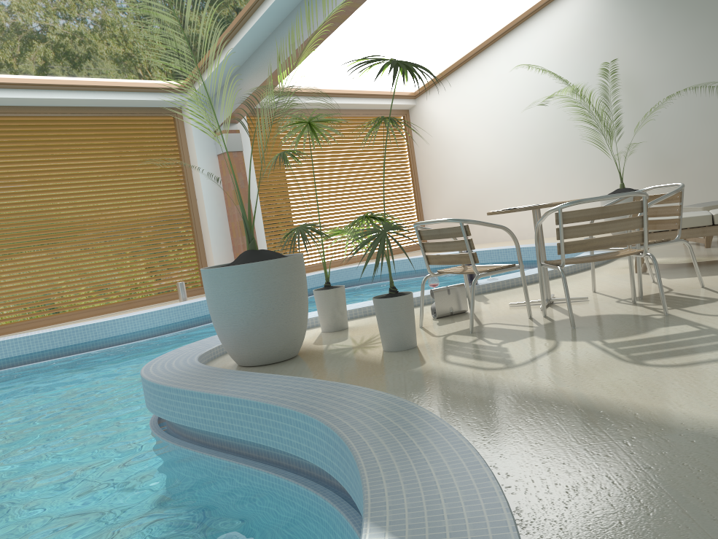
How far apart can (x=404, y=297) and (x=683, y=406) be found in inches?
71.3

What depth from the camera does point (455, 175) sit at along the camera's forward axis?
43.4 feet

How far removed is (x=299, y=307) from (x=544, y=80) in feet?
29.7

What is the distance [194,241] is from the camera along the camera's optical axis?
10.4 metres

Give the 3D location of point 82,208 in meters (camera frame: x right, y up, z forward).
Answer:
(-4.05, 0.90, 9.44)

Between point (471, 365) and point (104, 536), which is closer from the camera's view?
point (104, 536)

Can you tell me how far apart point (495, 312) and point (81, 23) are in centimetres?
1728

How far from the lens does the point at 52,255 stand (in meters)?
9.12

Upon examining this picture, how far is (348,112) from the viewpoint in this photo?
12702 millimetres

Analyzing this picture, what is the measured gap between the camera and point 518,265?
4.26m

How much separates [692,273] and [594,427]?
3539mm

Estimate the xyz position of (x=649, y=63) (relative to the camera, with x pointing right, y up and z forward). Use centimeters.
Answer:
(453, 320, 1013)

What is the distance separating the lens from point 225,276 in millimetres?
3839

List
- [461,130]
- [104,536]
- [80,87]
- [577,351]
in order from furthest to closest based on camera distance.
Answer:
[461,130] > [80,87] > [577,351] > [104,536]

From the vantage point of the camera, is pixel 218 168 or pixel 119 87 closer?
pixel 119 87

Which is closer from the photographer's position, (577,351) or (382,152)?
(577,351)

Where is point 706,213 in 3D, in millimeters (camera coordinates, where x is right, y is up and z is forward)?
(2959, 477, 5529)

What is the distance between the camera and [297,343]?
4.05 metres

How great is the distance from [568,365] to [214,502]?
66.0 inches

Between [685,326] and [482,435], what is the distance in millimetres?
1754

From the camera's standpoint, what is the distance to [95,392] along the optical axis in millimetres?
5207

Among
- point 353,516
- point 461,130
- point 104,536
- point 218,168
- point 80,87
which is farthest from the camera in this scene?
point 461,130

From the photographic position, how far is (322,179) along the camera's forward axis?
41.1 feet
